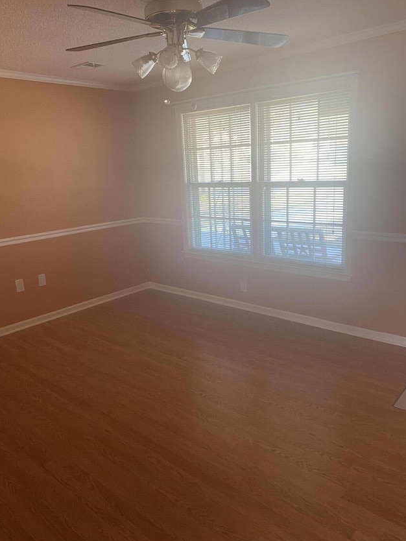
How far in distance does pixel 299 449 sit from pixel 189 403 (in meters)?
0.77

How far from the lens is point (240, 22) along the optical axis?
264cm

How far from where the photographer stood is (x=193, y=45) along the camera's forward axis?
303cm

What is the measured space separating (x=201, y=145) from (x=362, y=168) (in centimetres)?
170

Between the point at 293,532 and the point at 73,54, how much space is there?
135 inches

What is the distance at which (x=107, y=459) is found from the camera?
2.25m

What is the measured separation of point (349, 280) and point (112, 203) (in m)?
2.71

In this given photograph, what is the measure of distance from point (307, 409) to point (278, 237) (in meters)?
1.81

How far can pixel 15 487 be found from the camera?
6.79ft

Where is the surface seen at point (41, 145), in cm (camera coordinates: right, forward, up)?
(-156, 403, 121)

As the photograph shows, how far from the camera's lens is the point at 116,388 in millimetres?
2932

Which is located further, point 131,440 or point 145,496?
point 131,440

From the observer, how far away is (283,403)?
2.68m

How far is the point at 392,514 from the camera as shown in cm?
184

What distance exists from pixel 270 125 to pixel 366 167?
974mm

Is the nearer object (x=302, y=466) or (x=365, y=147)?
(x=302, y=466)

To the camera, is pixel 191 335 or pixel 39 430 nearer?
pixel 39 430

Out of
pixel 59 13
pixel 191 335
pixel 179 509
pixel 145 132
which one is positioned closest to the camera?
pixel 179 509

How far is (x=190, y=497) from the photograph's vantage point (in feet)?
6.49

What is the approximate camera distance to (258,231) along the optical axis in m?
4.09

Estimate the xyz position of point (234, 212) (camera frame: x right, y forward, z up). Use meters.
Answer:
(0.32, 4.23, 0.59)

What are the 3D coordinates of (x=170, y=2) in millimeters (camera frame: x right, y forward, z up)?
(-153, 1944, 1254)

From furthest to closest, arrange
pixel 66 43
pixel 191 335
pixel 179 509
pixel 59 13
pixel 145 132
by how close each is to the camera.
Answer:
pixel 145 132
pixel 191 335
pixel 66 43
pixel 59 13
pixel 179 509
